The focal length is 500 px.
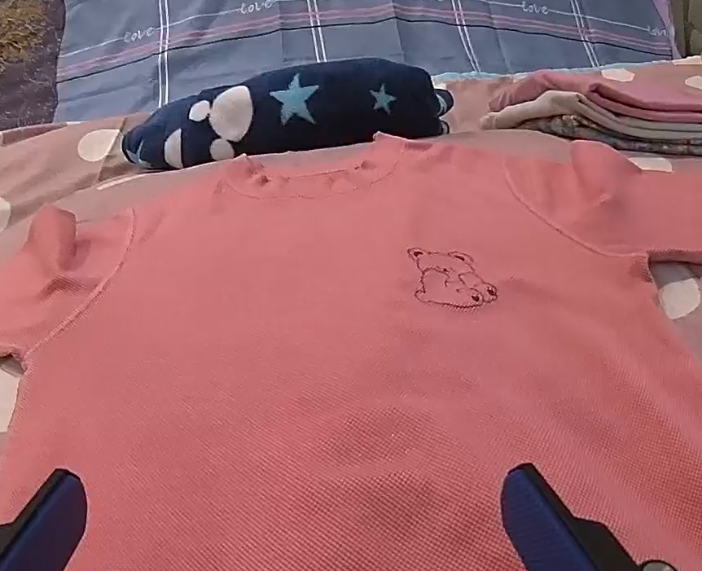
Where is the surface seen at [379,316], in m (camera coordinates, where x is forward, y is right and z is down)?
(0.262, 0.015, 0.016)

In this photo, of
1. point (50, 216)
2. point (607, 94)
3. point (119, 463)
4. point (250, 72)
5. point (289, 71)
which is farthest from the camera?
point (250, 72)

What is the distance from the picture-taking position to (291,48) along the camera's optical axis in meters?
0.906

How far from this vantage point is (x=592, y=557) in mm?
73

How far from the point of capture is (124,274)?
32.0 cm

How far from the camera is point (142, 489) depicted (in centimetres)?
18.4

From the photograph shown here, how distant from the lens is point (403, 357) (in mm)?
237

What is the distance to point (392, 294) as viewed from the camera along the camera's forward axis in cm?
27.7

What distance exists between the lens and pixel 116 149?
2.010 feet

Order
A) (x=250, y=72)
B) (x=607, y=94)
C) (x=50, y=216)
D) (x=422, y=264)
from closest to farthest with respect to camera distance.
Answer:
(x=422, y=264), (x=50, y=216), (x=607, y=94), (x=250, y=72)

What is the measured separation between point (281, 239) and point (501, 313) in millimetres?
153

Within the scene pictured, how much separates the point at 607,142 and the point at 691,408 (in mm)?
319

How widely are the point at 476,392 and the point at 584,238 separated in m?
0.161

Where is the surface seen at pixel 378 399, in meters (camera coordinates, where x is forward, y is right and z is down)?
(0.217, 0.012, 0.050)

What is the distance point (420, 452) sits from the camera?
7.54 inches

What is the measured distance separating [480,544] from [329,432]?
7.9cm

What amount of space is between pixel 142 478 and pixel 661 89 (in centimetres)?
60.0

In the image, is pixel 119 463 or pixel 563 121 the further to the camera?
pixel 563 121

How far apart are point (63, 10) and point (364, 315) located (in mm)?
1097

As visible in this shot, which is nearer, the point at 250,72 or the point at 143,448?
the point at 143,448

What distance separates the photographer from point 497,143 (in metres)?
0.451

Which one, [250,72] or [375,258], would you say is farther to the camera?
[250,72]

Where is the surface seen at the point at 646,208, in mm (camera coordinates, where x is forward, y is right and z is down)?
(339, 232, -64)
